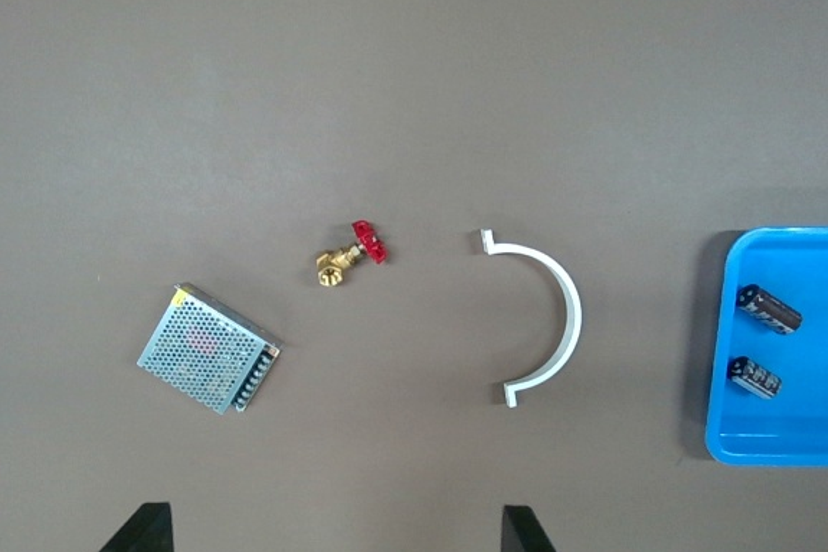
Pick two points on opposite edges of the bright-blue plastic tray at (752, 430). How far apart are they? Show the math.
True size ≈ 26.3 cm
Edges: (766, 228), (766, 464)
Size in pixels = 464 − 228 = 236 px
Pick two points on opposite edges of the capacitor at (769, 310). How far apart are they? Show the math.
True size ≈ 7.0 cm
Edges: (739, 291), (796, 328)
Size in pixels = √((796 − 739)² + (328 − 291)²) = 68 px
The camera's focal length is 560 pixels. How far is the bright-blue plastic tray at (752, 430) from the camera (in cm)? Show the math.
Distance = focal length × true size / size in pixels = 560 × 26.3 / 236 = 62.4 cm
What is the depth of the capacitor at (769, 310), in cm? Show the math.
Distance = focal length × true size / size in pixels = 560 × 7.0 / 68 = 57.6 cm
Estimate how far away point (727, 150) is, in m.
0.59
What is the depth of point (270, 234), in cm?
61.5
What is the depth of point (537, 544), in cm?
12.6
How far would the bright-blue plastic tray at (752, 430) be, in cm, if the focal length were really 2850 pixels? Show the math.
Distance = focal length × true size / size in pixels = 2850 × 26.3 / 236 = 317.6 cm
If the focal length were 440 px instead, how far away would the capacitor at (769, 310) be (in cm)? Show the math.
Distance = focal length × true size / size in pixels = 440 × 7.0 / 68 = 45.3 cm
